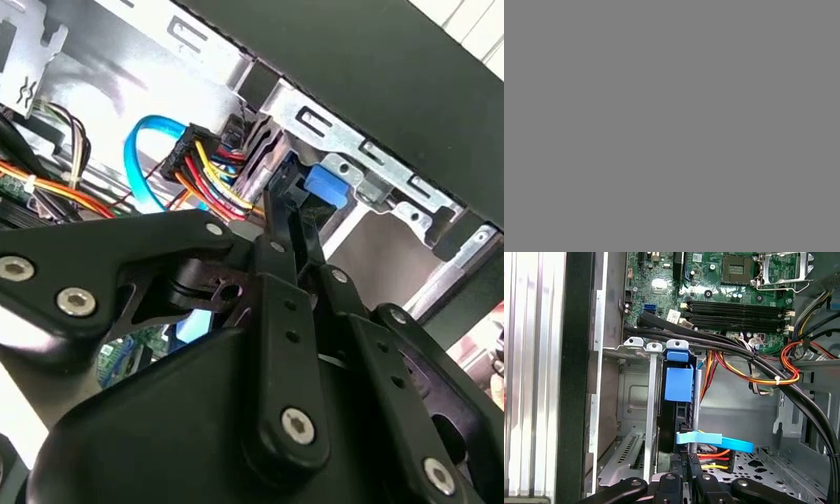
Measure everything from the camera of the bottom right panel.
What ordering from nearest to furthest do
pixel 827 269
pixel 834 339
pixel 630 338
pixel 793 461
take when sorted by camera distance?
pixel 630 338 → pixel 827 269 → pixel 793 461 → pixel 834 339

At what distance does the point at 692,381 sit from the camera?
0.546 feet

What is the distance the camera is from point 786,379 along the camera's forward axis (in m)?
0.22

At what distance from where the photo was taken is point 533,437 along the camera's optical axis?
1.069ft

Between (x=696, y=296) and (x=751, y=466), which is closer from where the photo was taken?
(x=751, y=466)

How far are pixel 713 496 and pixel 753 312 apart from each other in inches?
10.71

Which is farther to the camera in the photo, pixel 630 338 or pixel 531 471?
pixel 531 471

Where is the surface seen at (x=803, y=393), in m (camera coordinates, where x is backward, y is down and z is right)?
(-0.214, 0.014, 0.137)

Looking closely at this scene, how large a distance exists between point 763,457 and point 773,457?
3.1 centimetres

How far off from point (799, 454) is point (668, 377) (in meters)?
0.22

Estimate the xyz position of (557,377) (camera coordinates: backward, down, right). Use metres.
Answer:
(-0.321, -0.005, -0.179)

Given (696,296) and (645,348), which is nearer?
(645,348)

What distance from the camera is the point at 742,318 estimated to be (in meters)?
0.29

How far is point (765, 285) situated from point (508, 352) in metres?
0.40

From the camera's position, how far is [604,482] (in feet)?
0.56

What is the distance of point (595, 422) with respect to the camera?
155 millimetres

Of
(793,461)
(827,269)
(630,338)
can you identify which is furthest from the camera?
(793,461)

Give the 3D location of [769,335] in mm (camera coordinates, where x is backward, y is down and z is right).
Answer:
(-303, -66, 143)

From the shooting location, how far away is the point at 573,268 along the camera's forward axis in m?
0.14

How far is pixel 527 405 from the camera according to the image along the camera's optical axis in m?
0.32

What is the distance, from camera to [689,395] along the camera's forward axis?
163mm

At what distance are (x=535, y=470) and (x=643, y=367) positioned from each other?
239 millimetres
